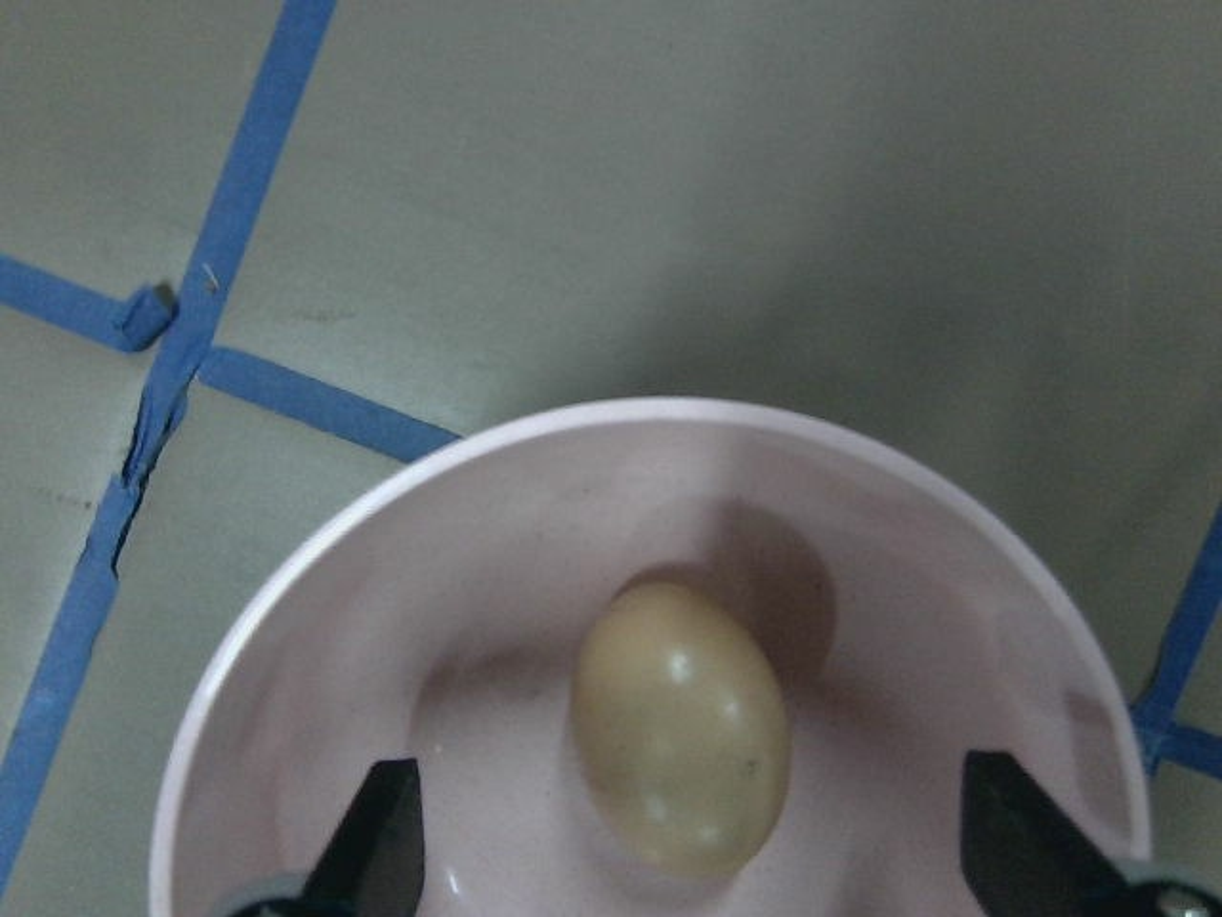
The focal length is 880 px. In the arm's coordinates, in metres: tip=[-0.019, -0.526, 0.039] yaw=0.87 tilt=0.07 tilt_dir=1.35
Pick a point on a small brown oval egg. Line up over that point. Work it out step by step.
Small brown oval egg: pixel (676, 730)
Going straight down, the gripper lands at: (680, 767)
Offset right in the picture ≈ 0.000 m
Offset up in the picture ≈ 0.006 m
Picture right, in the arm's axes = (cos(yaw), sin(yaw)) = (cos(0.87), sin(0.87)) = (0.645, 0.764)
Picture up, in the arm's axes = (-sin(yaw), cos(yaw)) = (-0.764, 0.645)
Move = offset right * picture right + offset up * picture up = 0.000 * (0.645, 0.764) + 0.006 * (-0.764, 0.645) = (-0.005, 0.004) m
Target = tip + move = (-0.019, -0.526) + (-0.005, 0.004) = (-0.024, -0.522) m
Length of the move = sqrt((-0.005)^2 + 0.004^2) = 0.006 m
Lined up to begin with (within 0.02 m)? 0.006 < 0.02, so yes
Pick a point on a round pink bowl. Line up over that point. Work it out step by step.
Round pink bowl: pixel (478, 574)
Going straight down, the gripper lands at: (680, 767)
Offset right in the picture ≈ -0.038 m
Offset up in the picture ≈ 0.033 m
Picture right, in the arm's axes = (cos(yaw), sin(yaw)) = (cos(0.87), sin(0.87)) = (0.645, 0.764)
Picture up, in the arm's axes = (-sin(yaw), cos(yaw)) = (-0.764, 0.645)
Move = offset right * picture right + offset up * picture up = -0.038 * (0.645, 0.764) + 0.033 * (-0.764, 0.645) = (-0.050, -0.008) m
Target = tip + move = (-0.019, -0.526) + (-0.050, -0.008) = (-0.069, -0.534) m
Length of the move = sqrt((-0.050)^2 + (-0.008)^2) = 0.051 m
Lined up to begin with (within 0.02 m)? 0.051 >= 0.02, so no
